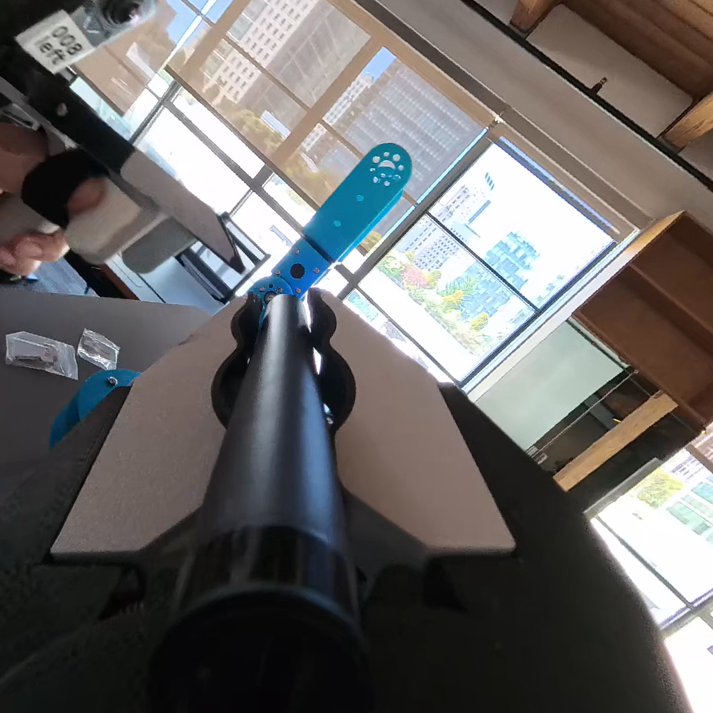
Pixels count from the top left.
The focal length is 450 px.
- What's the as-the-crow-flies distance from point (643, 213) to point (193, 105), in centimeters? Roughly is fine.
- Close to 358 cm.
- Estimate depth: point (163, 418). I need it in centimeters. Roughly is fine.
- It's about 8 cm away.
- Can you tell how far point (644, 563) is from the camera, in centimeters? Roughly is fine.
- Close to 366 cm.
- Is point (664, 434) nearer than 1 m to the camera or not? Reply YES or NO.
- NO.
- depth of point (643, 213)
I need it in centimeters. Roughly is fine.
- The depth is 315 cm.
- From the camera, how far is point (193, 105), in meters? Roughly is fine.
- 3.72 m or so.
